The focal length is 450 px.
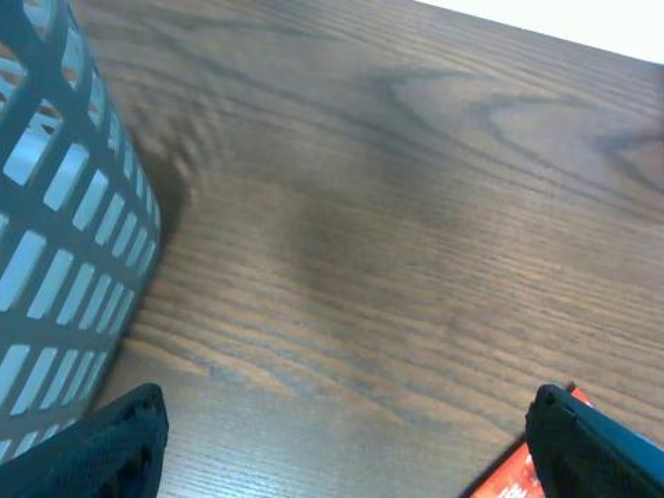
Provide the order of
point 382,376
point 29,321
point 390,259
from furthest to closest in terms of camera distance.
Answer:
point 390,259, point 382,376, point 29,321

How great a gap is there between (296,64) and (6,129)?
0.937 ft

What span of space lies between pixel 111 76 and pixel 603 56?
0.429m

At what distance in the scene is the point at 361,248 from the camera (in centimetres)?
33.2

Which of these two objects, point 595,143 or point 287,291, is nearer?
point 287,291

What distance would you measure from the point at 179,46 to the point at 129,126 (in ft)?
0.272

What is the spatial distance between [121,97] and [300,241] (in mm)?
185

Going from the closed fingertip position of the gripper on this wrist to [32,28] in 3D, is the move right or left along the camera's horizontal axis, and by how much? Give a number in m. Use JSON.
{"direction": "left", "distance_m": 0.083}

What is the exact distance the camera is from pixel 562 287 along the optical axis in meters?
0.333

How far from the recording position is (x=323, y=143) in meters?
0.356

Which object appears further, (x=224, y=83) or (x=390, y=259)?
(x=224, y=83)

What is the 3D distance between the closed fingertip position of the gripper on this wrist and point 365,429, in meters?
0.219

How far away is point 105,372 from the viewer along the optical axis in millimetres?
297

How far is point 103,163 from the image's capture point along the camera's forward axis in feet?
0.603

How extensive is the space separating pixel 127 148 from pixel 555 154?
0.322 meters

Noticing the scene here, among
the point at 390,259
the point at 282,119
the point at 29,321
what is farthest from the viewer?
the point at 282,119

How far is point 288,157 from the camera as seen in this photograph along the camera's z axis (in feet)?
1.150

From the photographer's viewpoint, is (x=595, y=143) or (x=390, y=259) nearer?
(x=390, y=259)

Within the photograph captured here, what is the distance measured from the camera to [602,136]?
0.374 m

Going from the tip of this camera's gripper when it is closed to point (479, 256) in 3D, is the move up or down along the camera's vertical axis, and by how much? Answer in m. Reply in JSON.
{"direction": "up", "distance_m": 0.028}

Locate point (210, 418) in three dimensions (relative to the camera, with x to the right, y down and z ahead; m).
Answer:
(-0.078, 0.110, 0.293)

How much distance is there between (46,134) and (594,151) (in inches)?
15.21

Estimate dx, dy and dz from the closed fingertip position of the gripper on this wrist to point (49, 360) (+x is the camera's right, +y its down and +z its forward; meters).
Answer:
(-0.119, 0.012, 0.093)

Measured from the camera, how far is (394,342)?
31.4cm

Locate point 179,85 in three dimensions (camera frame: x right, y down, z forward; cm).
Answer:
(-12.3, -13.2, 36.4)

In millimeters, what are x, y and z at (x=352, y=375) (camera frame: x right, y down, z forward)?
(14, 86, 305)

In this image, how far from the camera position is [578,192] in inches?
14.04
